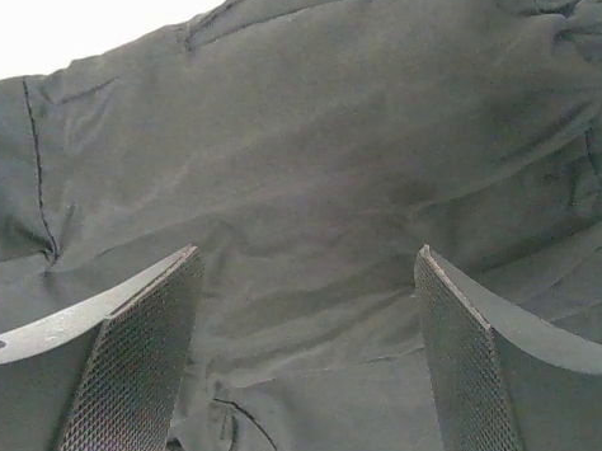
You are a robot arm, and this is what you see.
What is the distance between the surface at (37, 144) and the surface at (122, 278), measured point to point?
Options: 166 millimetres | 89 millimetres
89 millimetres
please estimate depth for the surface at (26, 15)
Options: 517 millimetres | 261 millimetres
261 millimetres
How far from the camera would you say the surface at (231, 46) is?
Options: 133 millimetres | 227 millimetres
227 millimetres
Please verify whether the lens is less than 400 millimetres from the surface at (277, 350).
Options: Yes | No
Yes
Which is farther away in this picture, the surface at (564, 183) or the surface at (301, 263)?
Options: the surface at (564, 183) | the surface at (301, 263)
the surface at (301, 263)
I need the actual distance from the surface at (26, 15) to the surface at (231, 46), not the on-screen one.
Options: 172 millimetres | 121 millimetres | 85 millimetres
121 millimetres
